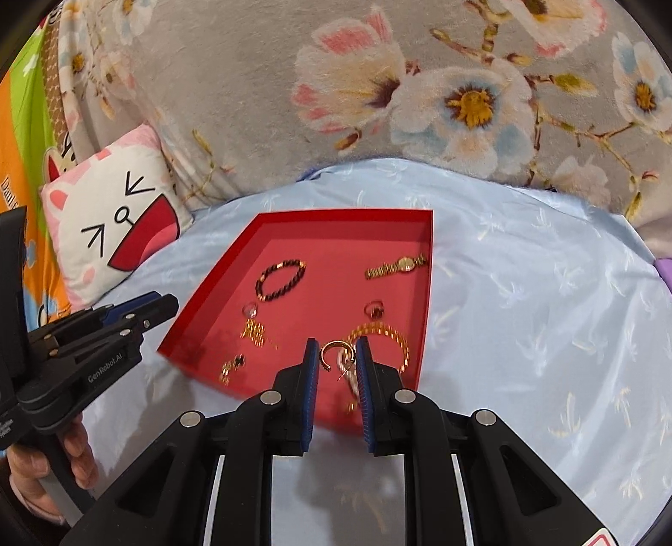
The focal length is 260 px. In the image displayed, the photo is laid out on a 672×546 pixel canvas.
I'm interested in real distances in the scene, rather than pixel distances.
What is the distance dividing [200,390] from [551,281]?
0.403 meters

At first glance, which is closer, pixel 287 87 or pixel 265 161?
pixel 287 87

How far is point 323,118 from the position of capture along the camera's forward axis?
359 mm

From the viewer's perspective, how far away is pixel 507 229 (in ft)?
0.906

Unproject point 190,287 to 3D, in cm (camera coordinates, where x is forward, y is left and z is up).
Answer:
(36.7, 22.7, -2.0)

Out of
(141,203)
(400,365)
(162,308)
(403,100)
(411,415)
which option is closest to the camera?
(411,415)

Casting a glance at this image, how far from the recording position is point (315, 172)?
1.452 feet

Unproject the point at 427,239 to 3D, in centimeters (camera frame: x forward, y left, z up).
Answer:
(31.3, -11.3, 4.2)

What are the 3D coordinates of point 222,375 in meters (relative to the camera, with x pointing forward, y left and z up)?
(0.239, 0.117, -0.104)

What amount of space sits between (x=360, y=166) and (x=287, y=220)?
14.9 cm

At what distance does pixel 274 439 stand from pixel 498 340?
226 millimetres

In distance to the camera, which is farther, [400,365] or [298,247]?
[298,247]

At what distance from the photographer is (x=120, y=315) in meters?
0.139

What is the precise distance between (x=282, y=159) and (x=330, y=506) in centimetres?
49.4

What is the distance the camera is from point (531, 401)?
157 mm

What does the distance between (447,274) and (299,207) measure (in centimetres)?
25.3

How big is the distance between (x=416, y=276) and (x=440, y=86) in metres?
0.255

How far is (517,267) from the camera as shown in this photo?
0.253 metres

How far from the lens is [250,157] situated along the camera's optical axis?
450 mm

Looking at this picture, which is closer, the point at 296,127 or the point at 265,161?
the point at 296,127

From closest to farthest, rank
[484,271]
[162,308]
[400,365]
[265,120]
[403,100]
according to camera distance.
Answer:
[162,308] → [400,365] → [484,271] → [403,100] → [265,120]

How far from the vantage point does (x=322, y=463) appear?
16.3 centimetres

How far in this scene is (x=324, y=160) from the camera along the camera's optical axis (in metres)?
0.428
